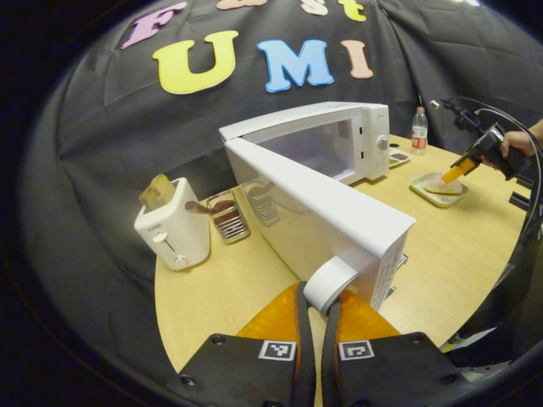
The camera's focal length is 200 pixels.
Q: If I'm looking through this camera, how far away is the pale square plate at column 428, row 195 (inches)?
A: approx. 16.3 in
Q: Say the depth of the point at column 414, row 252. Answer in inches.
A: approx. 12.6 in
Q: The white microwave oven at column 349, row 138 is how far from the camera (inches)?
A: approx. 19.4 in
